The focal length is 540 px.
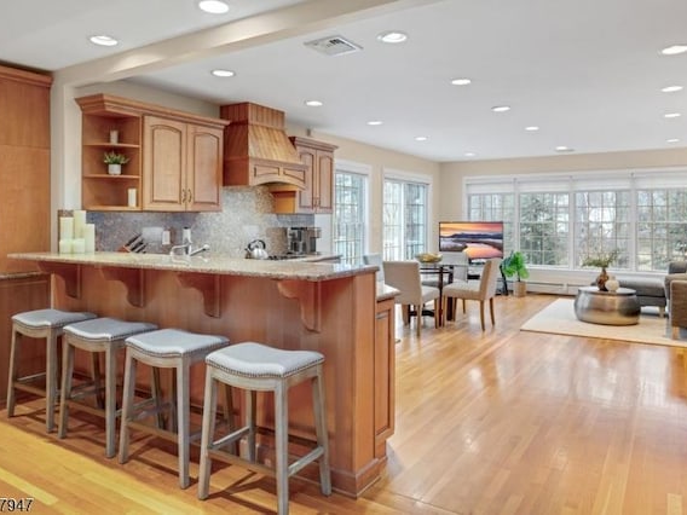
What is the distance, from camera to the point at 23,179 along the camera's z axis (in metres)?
3.98

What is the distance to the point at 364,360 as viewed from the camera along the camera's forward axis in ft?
8.72

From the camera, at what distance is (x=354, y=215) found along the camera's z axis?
26.1 feet

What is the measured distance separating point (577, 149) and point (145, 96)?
6.80 meters

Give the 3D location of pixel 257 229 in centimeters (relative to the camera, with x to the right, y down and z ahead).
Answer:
(-98, -32, 613)

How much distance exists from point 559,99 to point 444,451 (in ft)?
12.3

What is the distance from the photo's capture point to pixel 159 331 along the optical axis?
2989 millimetres

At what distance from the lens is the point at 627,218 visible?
914 cm

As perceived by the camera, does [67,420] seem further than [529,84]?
No

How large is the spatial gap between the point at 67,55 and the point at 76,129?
0.61 m

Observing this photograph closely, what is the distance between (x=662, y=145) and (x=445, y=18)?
22.0ft

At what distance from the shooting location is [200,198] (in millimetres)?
5012

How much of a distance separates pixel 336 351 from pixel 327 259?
355 cm

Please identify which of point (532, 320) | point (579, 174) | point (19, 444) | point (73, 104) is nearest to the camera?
point (19, 444)

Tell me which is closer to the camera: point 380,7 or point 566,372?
point 380,7

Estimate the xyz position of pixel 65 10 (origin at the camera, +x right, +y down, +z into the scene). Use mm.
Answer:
(-1508, -1344, 2953)

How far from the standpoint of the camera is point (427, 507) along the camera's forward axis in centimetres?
245

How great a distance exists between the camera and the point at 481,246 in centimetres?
976

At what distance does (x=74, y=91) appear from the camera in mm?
4122

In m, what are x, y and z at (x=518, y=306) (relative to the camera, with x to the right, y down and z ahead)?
(2.75, 0.77, 8.39)

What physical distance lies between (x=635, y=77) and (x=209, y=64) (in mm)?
3485

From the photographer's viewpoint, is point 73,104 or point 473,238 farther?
point 473,238

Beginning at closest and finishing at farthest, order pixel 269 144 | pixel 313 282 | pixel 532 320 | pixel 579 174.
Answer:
pixel 313 282, pixel 269 144, pixel 532 320, pixel 579 174
